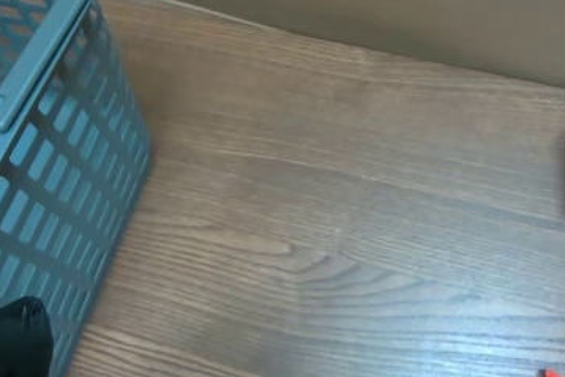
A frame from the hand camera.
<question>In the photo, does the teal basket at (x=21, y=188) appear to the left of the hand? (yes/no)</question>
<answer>Yes.</answer>
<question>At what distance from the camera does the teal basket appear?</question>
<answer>Approximately 31.9 centimeters.</answer>
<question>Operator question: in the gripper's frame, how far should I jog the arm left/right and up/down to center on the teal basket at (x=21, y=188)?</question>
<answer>Left: 18.3 centimeters, down: 9.3 centimeters.</answer>
